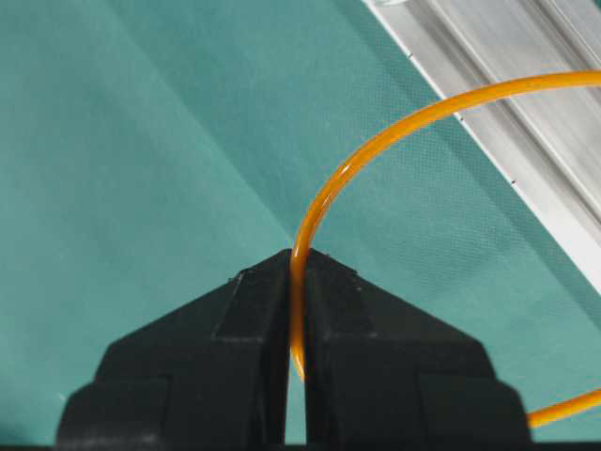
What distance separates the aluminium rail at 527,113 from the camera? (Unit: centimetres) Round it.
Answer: ~22 centimetres
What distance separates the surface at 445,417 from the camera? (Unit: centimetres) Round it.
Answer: ~7 centimetres
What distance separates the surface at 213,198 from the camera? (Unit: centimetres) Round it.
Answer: ~29 centimetres
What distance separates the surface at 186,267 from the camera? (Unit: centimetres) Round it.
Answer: ~30 centimetres
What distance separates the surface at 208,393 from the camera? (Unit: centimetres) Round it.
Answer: ~7 centimetres
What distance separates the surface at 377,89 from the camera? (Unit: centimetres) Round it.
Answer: ~26 centimetres
